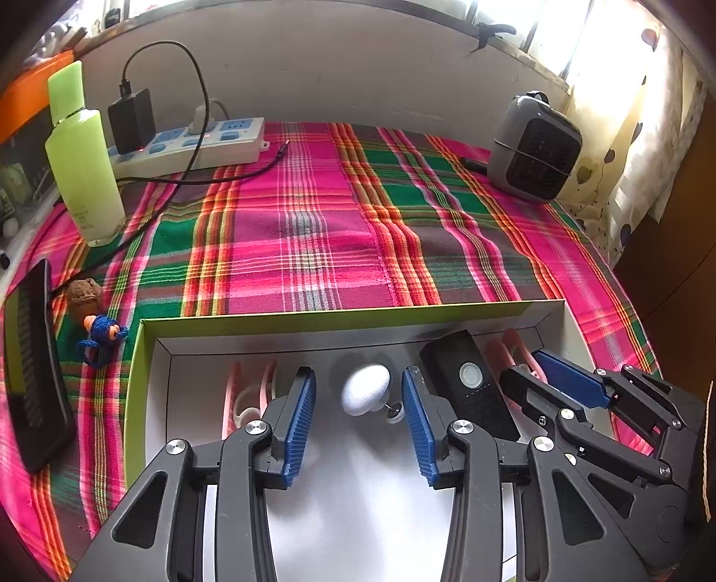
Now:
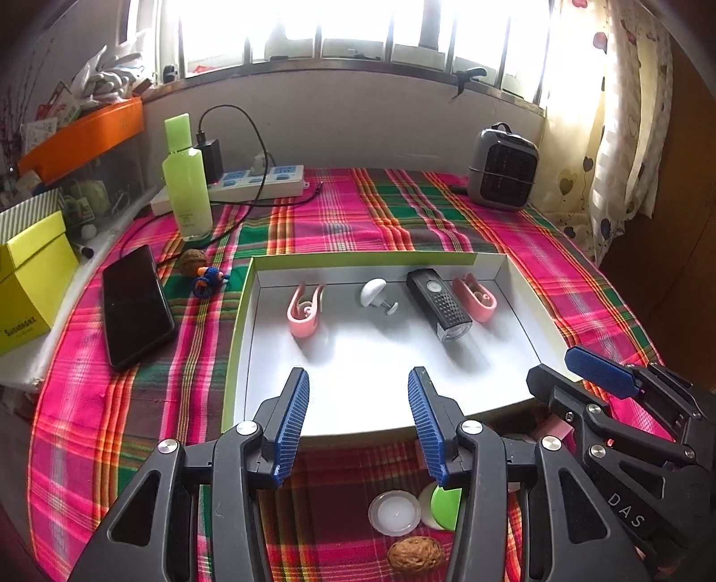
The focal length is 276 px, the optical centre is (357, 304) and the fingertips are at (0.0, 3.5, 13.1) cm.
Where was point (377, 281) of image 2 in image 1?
[376, 373]
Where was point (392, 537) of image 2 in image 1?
out of view
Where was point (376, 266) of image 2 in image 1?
[374, 329]
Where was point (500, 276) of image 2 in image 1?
[544, 323]
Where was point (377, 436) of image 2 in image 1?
out of view
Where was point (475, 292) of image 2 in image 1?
[520, 364]
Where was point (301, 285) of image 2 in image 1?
[238, 368]
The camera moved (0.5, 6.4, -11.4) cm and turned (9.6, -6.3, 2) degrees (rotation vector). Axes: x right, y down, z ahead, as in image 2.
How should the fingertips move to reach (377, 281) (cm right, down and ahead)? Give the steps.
Same point in image 1: (376, 373)
Lens distortion: small
Corrected for the turn = (376, 373) rotated by (-9.6, 6.3, -2) degrees = (412, 425)
Disparity in y = 425 − 281 = 144 px
Pixels from centre = 425 − 304 = 121 px
Depth = (focal length × move down − pixels from centre × move ahead) ÷ disparity = (276 × 6.4 − 121 × (-11.4)) ÷ 144 = (1766.4 − (-1379.4)) ÷ 144 = 3145.8 ÷ 144 = 21.8 cm
Right of the camera = (x − centre x) × depth ÷ focal length = (377 − 357) × 21.8 ÷ 276 = 1.6 cm
Down from the camera = (y − centre y) × depth ÷ focal length = (281 − 304) × 21.8 ÷ 276 = -1.8 cm
From the fingertips = (right, down, depth) − fingertips = (1.6, -1.8, 21.8) − (0.0, 3.5, 13.1) = (1.6, -5.3, 8.7) cm
Between the fingers? no
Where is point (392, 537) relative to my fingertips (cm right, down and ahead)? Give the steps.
Same point in image 1: out of view, so can't triangulate
Depth by eye ≈ 11.4 cm
Right of the camera ≈ 2.0 cm
Down from the camera ≈ 13.2 cm
From the fingertips = (right, down, depth) − fingertips = (2.0, 13.2, 11.4) − (0.0, 3.5, 13.1) = (2.0, 9.7, -1.7) cm
Between the fingers? no
